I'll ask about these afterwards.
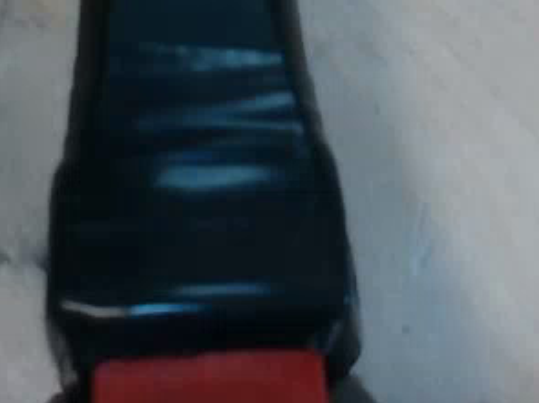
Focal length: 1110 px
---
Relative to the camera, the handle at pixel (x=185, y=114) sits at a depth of ten centimetres.
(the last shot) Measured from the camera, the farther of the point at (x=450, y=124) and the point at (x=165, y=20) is the point at (x=450, y=124).
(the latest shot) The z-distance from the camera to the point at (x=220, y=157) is ten centimetres.
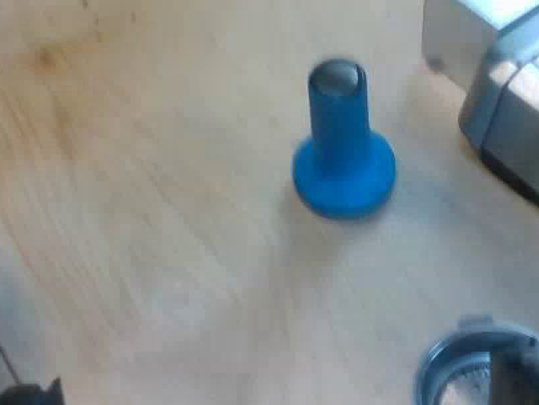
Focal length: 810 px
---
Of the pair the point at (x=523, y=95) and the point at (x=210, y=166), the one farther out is the point at (x=210, y=166).
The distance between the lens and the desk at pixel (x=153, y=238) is forty centimetres.
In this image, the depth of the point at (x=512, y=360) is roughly eleven centimetres.
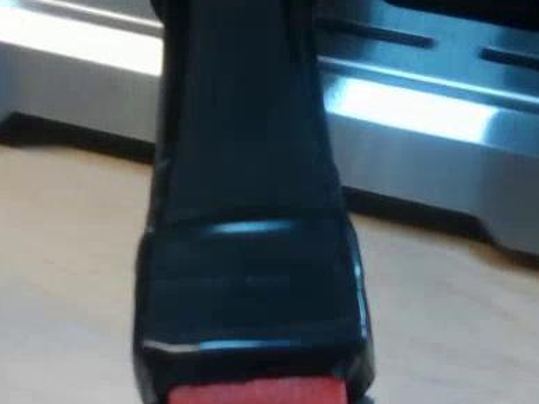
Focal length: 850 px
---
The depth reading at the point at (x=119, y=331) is twenty-six centimetres.
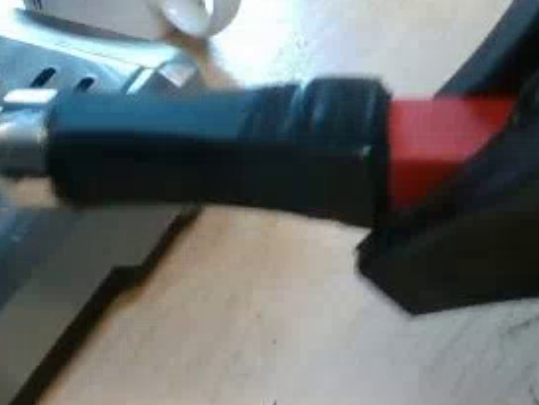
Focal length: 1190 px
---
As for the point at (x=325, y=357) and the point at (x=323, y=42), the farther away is the point at (x=323, y=42).
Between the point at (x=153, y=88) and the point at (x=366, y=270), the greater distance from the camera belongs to the point at (x=153, y=88).
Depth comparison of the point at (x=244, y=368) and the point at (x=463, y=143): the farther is the point at (x=244, y=368).
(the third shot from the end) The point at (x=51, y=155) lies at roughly forty-four centimetres from the camera.
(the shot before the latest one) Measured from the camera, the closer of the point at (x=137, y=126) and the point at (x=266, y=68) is the point at (x=266, y=68).
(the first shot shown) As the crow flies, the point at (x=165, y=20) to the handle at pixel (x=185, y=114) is one centimetre.
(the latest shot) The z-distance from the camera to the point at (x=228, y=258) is forty-four centimetres.
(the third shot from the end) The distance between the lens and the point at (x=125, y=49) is forty-eight centimetres.
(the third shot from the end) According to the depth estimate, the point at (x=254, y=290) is thirty-eight centimetres from the camera.
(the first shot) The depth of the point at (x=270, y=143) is ten centimetres.
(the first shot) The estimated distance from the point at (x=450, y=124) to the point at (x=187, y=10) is seven centimetres.
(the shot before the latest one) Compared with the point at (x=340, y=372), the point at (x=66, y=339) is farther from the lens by seventeen centimetres.
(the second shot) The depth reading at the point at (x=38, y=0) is fifty-one centimetres.
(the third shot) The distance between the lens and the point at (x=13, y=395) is twenty-five centimetres.
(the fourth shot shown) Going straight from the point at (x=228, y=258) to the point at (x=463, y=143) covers twenty-one centimetres.
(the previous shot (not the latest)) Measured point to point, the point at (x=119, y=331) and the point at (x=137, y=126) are six centimetres apart.
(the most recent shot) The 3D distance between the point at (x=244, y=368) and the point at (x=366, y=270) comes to fifteen centimetres.
